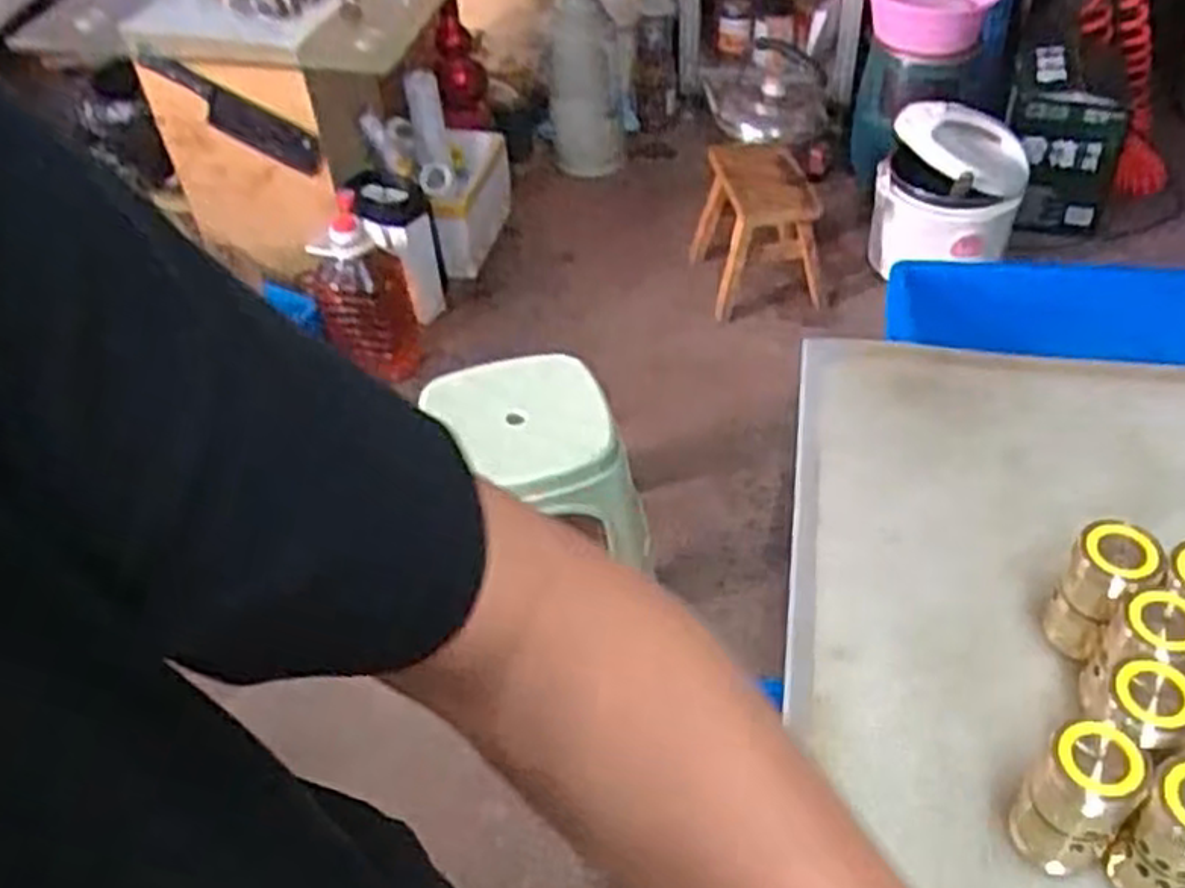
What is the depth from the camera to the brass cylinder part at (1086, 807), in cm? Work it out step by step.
Opposite edges: (1121, 730), (1031, 865)
True size across the view ≈ 6.4 cm
Size in pixels = √((1121 - 1031)² + (865 - 730)²) = 162 px
Focal length ≈ 1020 px
Depth = focal length · true size / size in pixels = 1020 · 6.4 / 162 = 40.3 cm
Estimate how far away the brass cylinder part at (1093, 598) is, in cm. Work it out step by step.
Opposite edges: (1149, 532), (1046, 641)
True size across the view ≈ 7.0 cm
Size in pixels = √((1149 - 1046)² + (641 - 532)²) = 150 px
Depth = focal length · true size / size in pixels = 1020 · 7.0 / 150 = 47.6 cm
